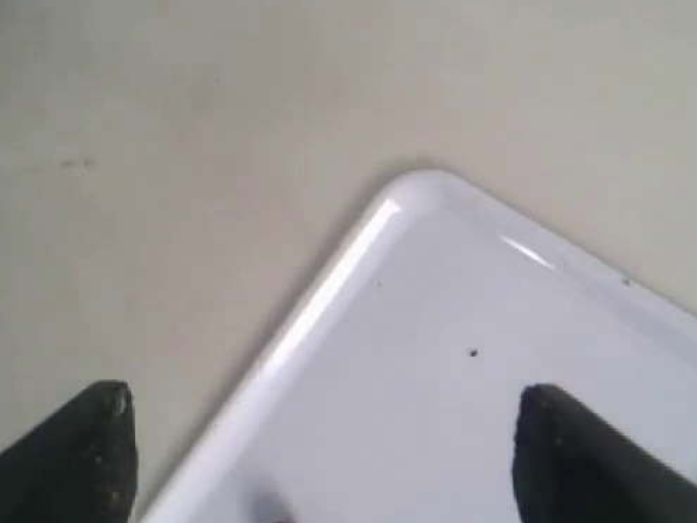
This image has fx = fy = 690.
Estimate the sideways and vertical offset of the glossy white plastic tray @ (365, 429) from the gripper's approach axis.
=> Shift 0.8 in to the right and 4.5 in down.
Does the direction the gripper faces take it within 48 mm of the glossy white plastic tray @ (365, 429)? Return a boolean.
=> False
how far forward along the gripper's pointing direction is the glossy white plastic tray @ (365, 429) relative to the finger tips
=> Around 6.2 in to go.
